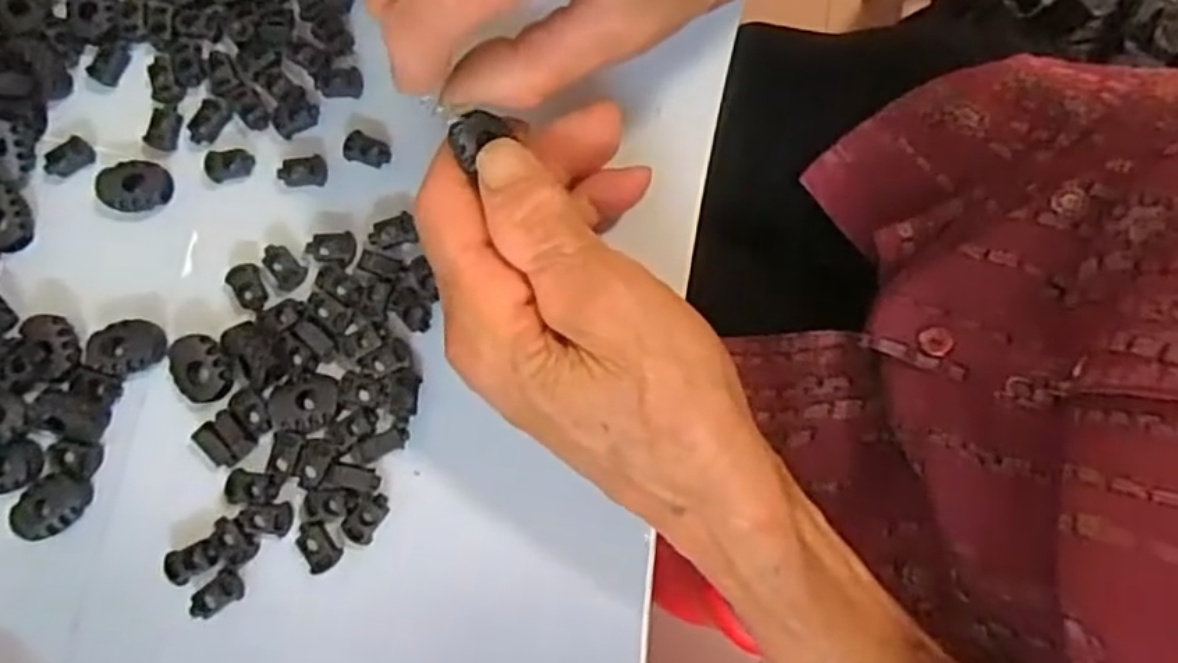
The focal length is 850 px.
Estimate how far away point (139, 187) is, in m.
0.274
